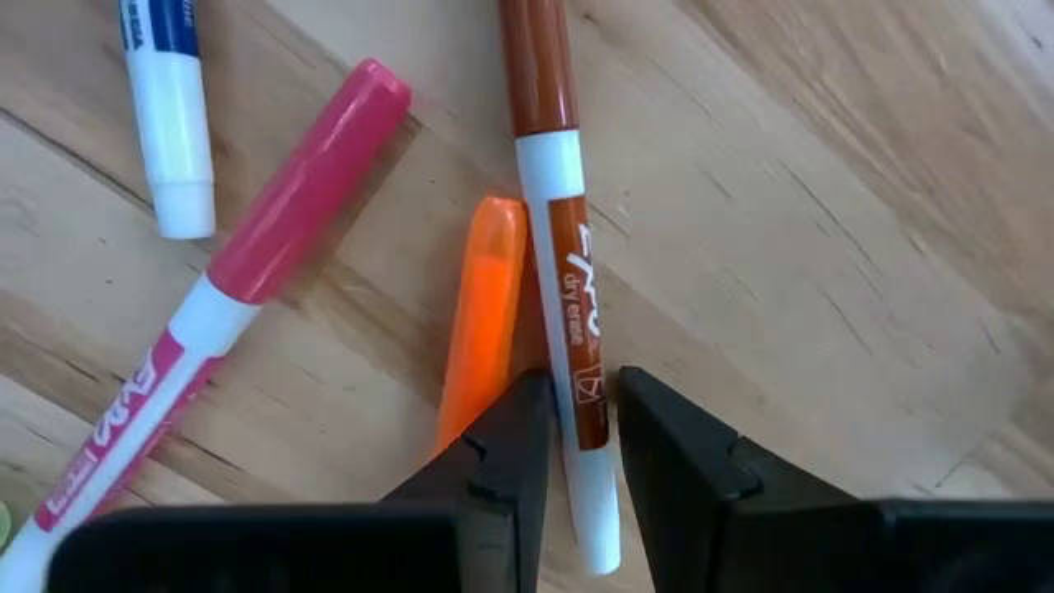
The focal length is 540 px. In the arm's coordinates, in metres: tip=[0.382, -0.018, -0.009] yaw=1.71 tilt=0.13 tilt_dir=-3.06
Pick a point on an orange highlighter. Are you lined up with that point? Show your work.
Orange highlighter: pixel (478, 313)
Where the gripper would land: (586, 387)
Gap right in the image: about -0.020 m
Gap up in the image: about 0.018 m
Image right, in the arm's axes = (cos(yaw), sin(yaw)) = (cos(1.71), sin(1.71)) = (-0.139, 0.990)
Image up, in the arm's axes = (-sin(yaw), cos(yaw)) = (-0.990, -0.139)
Move = gap right * image right + gap up * image up = -0.020 * (-0.139, 0.990) + 0.018 * (-0.990, -0.139) = (-0.015, -0.022) m
New position = tip + move = (0.382, -0.018) + (-0.015, -0.022) = (0.367, -0.040) m
Distance to move = sqrt((-0.015)^2 + (-0.022)^2) = 0.027 m
Lined up (within 0.02 m)? 0.027 >= 0.02, so no
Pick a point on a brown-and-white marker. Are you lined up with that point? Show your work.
Brown-and-white marker: pixel (552, 182)
Where the gripper would land: (586, 387)
Gap right in the image: about -0.007 m
Gap up in the image: about 0.041 m
Image right, in the arm's axes = (cos(yaw), sin(yaw)) = (cos(1.71), sin(1.71)) = (-0.139, 0.990)
Image up, in the arm's axes = (-sin(yaw), cos(yaw)) = (-0.990, -0.139)
Move = gap right * image right + gap up * image up = -0.007 * (-0.139, 0.990) + 0.041 * (-0.990, -0.139) = (-0.040, -0.013) m
New position = tip + move = (0.382, -0.018) + (-0.040, -0.013) = (0.342, -0.031) m
Distance to move = sqrt((-0.040)^2 + (-0.013)^2) = 0.042 m
Lined up (within 0.02 m)? 0.042 >= 0.02, so no
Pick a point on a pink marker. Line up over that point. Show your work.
Pink marker: pixel (264, 266)
Where the gripper would land: (586, 387)
Gap right in the image: about -0.058 m
Gap up in the image: about 0.027 m
Image right, in the arm's axes = (cos(yaw), sin(yaw)) = (cos(1.71), sin(1.71)) = (-0.139, 0.990)
Image up, in the arm's axes = (-sin(yaw), cos(yaw)) = (-0.990, -0.139)
Move = gap right * image right + gap up * image up = -0.058 * (-0.139, 0.990) + 0.027 * (-0.990, -0.139) = (-0.019, -0.061) m
New position = tip + move = (0.382, -0.018) + (-0.019, -0.061) = (0.363, -0.079) m
Distance to move = sqrt((-0.019)^2 + (-0.061)^2) = 0.064 m
Lined up before moving (within 0.02 m)? 0.064 >= 0.02, so no
